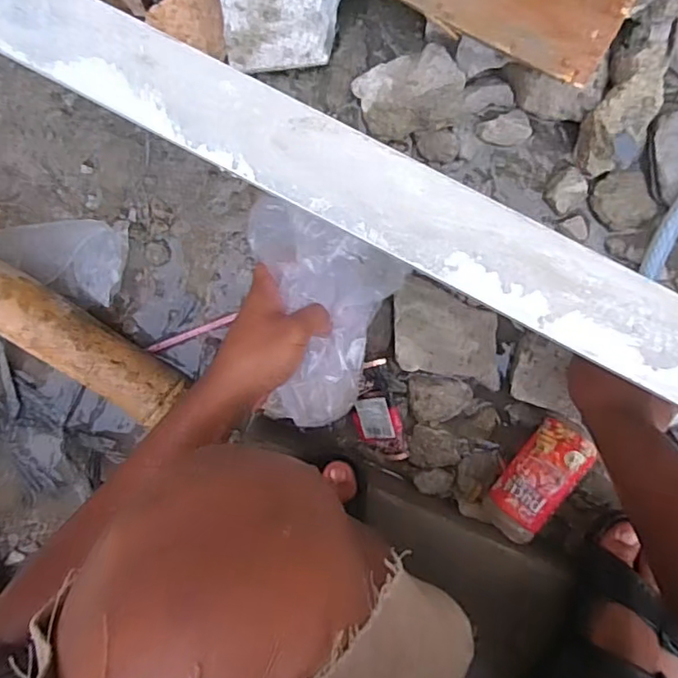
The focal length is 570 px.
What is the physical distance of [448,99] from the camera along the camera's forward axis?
0.507m

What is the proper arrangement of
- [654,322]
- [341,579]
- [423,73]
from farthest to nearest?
[423,73], [654,322], [341,579]

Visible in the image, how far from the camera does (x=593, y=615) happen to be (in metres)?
0.505

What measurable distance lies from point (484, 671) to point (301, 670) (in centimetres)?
48.4

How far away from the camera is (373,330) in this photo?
57.1 centimetres

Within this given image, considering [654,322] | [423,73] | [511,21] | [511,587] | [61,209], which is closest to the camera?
[654,322]

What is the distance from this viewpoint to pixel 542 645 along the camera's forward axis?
1.779ft

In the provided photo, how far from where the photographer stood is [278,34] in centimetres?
50.5

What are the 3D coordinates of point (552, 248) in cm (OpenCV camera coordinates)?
(11.1, -4.8, 29.8)

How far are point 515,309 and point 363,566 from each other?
160 millimetres

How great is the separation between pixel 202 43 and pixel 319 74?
0.122 meters

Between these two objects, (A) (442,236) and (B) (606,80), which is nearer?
(A) (442,236)

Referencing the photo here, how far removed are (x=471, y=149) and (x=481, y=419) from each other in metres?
0.269

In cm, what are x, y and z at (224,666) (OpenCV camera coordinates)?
(-3.2, 9.2, 16.4)

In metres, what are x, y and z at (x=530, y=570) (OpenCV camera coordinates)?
(0.178, 0.214, 0.546)

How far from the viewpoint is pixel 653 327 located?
0.983ft

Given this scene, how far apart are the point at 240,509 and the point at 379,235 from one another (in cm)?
16.6

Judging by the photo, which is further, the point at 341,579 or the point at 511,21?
the point at 511,21

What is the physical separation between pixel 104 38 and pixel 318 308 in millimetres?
232

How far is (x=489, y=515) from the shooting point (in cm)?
57.4

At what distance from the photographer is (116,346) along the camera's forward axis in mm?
579

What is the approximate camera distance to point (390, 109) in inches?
20.37

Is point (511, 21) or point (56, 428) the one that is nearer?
point (511, 21)
